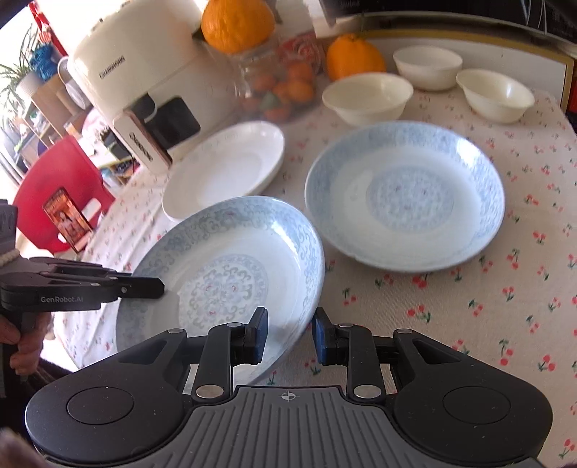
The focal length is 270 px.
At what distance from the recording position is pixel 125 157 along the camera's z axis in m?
0.94

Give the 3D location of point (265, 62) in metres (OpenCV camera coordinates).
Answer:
(-0.033, -0.256, 0.306)

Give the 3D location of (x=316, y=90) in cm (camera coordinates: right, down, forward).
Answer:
(3.9, -23.7, 35.3)

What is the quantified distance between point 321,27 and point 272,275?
488 millimetres

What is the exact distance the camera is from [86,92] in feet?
0.94

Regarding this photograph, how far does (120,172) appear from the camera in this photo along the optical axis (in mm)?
1060

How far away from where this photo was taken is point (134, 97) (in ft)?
0.99

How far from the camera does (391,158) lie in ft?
0.82

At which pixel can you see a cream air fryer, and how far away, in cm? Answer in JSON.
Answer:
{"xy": [140, 82], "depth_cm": 28.7}

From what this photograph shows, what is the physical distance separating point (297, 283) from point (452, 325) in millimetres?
114

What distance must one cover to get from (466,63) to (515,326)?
438mm

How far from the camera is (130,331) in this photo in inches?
6.55

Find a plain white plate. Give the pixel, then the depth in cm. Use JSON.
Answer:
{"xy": [223, 165], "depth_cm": 35.3}

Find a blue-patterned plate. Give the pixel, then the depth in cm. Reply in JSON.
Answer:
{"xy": [223, 274], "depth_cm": 19.1}

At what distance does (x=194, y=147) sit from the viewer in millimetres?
398

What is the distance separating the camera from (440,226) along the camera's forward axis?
19.4cm

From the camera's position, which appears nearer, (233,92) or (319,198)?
(319,198)

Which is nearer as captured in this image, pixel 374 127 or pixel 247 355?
pixel 247 355

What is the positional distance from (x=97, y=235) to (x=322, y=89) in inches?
18.47

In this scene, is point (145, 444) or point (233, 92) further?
point (233, 92)

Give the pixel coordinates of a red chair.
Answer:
(61, 180)
